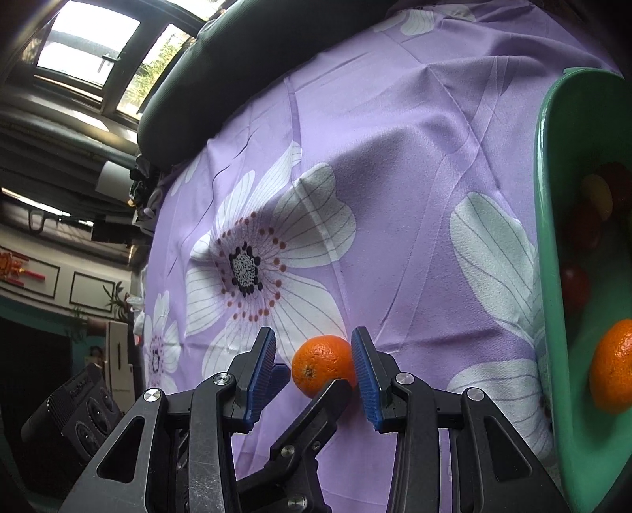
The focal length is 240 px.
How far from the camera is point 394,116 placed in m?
0.17

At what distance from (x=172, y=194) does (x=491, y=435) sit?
25.81 inches

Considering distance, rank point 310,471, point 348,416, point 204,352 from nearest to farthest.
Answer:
point 310,471 → point 348,416 → point 204,352

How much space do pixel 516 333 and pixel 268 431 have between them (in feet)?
0.64

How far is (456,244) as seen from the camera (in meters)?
0.10

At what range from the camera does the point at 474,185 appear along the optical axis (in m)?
0.10

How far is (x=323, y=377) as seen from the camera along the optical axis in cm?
12.3

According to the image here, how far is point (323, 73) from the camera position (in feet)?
0.85

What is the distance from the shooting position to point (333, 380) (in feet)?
0.35

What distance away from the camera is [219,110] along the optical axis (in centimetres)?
41.9

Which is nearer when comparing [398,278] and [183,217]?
[398,278]

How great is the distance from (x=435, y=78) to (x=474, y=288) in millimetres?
182

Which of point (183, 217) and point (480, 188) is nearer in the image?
point (480, 188)

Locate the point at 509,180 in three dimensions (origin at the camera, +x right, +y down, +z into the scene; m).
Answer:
(0.122, -0.057, 0.109)

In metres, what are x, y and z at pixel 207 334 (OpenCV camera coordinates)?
(-0.116, 0.068, 0.238)

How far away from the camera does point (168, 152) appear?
0.52 meters

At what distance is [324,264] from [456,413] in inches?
5.50

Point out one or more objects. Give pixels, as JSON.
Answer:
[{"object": "green bowl", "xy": [549, 237]}]
